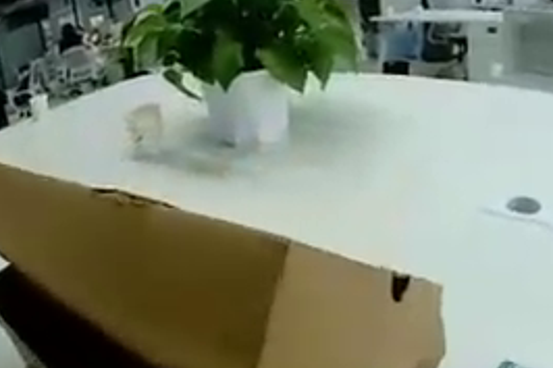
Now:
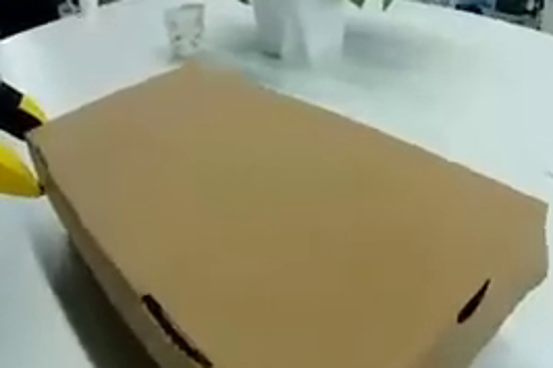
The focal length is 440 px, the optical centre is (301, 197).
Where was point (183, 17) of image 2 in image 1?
[143, 119]
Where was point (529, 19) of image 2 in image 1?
[456, 64]
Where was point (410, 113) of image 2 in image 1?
[359, 180]
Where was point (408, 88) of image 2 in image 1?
[353, 158]
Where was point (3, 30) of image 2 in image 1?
out of view
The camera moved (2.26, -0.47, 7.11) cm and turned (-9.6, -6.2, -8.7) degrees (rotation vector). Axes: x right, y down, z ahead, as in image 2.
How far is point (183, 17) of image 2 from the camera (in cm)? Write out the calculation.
In image 1: (143, 119)
Lens distortion: too large to triangulate
Estimated depth ~ 65.7 cm
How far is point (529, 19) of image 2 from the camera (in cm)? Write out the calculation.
In image 1: (456, 64)
Lens distortion: too large to triangulate
Estimated depth ~ 364.7 cm
